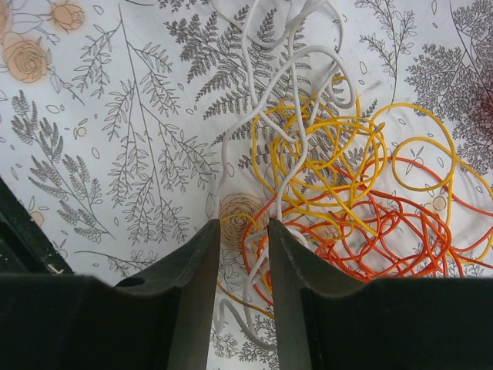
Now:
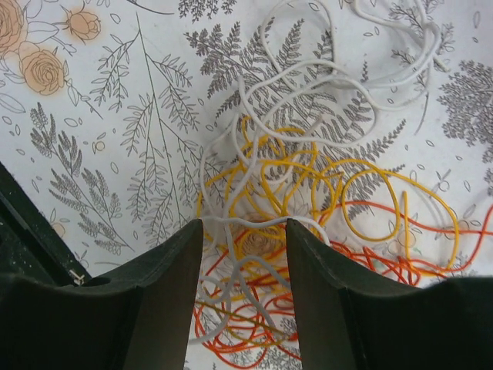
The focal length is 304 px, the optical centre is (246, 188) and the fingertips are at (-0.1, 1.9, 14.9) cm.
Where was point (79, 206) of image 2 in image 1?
[59, 193]
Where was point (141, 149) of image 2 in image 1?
[122, 134]
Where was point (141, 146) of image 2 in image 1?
[122, 130]
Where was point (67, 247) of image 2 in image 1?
[45, 237]
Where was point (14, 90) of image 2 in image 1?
out of view
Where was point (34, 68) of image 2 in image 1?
[17, 58]
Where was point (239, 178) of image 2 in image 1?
[219, 159]
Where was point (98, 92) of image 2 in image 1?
[80, 79]
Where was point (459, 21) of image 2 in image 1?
[419, 8]
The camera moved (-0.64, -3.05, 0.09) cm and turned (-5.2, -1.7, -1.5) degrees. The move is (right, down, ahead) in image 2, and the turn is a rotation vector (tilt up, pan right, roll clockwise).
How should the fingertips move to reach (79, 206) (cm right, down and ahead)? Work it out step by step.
In image 1: (59, 193)
Lens distortion: small
Corrected for the turn = (59, 193) rotated by (5.2, 1.7, 1.5) degrees = (71, 161)
Parallax in y = 161 − 206 = -45 px
Pixels from centre = 161 − 188 = -27 px
Depth = (focal length × move down − pixels from centre × move ahead) ÷ parallax = (304 × (-3.05) − (-27) × 0.09) ÷ (-45) = (-927.2 − (-2.43)) ÷ (-45) = -924.77 ÷ (-45) = 20.6 cm
Right of the camera ≈ -11.5 cm
Down from the camera ≈ 1.2 cm
Offset = (right, down, depth) − fingertips = (-11.5, 1.2, 20.6) − (-0.1, 1.9, 14.9) = (-11.4, -0.7, 5.7) cm
Is that point where the fingertips would close? no
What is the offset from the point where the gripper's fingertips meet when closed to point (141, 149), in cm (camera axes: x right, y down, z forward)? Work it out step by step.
In image 1: (122, 134)
Lens distortion: small
Corrected for the turn = (122, 134) rotated by (5.2, 1.7, 1.5) degrees = (132, 103)
Parallax in y = 103 − 149 = -46 px
Pixels from centre = 103 − 188 = -85 px
Depth = (focal length × move down − pixels from centre × move ahead) ÷ parallax = (304 × (-3.05) − (-85) × 0.09) ÷ (-46) = (-927.2 − (-7.65)) ÷ (-46) = -919.55 ÷ (-46) = 20.0 cm
Right of the camera = (x − centre x) × depth ÷ focal length = (141 − 246) × 20.0 ÷ 304 = -6.9 cm
Down from the camera = (y − centre y) × depth ÷ focal length = (149 − 188) × 20.0 ÷ 304 = -2.6 cm
Offset = (right, down, depth) − fingertips = (-6.9, -2.6, 20.0) − (-0.1, 1.9, 14.9) = (-6.8, -4.5, 5.1) cm
Is that point where the fingertips would close? no
